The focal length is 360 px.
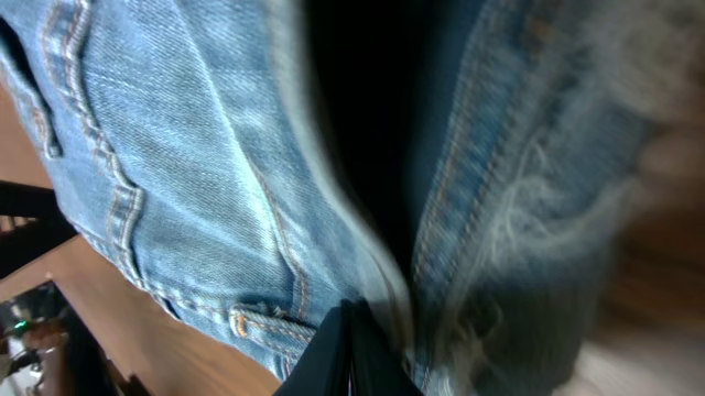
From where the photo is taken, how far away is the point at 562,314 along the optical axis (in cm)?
8.0

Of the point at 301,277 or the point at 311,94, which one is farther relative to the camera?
the point at 301,277

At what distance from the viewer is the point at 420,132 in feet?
0.267

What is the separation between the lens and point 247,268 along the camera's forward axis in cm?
12.3

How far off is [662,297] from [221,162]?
113 mm

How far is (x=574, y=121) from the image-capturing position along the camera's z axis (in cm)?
6.5

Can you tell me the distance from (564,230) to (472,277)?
0.023 metres

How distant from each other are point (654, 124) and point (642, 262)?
0.088 feet

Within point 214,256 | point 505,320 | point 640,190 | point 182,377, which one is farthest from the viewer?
point 182,377

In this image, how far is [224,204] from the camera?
4.59 inches

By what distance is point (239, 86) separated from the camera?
0.092 meters

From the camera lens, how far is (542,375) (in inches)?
3.45

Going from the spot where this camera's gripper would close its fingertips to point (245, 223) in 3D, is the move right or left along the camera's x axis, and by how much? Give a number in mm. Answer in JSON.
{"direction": "left", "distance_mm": 33}

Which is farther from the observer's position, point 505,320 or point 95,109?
point 95,109

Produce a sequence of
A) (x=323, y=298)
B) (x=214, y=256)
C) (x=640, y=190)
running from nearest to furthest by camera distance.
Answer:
(x=640, y=190), (x=323, y=298), (x=214, y=256)

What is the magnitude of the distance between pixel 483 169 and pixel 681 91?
0.033 meters

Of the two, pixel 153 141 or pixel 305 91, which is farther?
pixel 153 141

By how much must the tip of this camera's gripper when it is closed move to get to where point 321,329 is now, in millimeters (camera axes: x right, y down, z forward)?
(-6, -6, -17)

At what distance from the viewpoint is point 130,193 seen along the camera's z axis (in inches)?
5.56

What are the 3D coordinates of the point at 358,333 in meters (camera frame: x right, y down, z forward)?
(0.002, 0.029, 0.076)

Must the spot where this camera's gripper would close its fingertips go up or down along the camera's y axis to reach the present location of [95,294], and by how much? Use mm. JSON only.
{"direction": "down", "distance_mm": 79}

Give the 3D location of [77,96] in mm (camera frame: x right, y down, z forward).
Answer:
(-104, -38, 135)

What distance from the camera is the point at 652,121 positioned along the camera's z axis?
0.061m

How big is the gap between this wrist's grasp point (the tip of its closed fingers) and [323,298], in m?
0.015

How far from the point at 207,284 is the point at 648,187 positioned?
0.136 m

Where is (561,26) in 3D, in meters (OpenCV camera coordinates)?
(0.036, -0.029, 0.061)

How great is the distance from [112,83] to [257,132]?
0.068 metres
